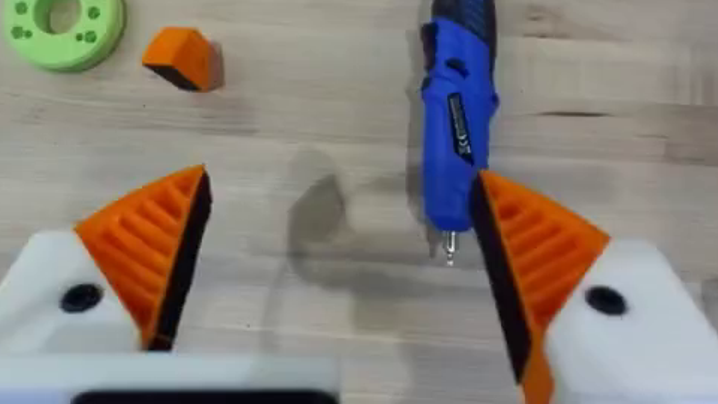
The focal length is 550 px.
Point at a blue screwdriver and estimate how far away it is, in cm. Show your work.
Position in the image: (459, 33)
Endpoints: (424, 107), (495, 107)
Size in the image = 495 - 424 = 71 px
Real size ~ 4.9 cm
Distance from the camera = focal length * real size / size in the image = 550 * 4.9 / 71 = 38.0 cm
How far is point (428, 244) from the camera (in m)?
0.41
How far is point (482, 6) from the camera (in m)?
0.39
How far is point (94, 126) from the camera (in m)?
0.43
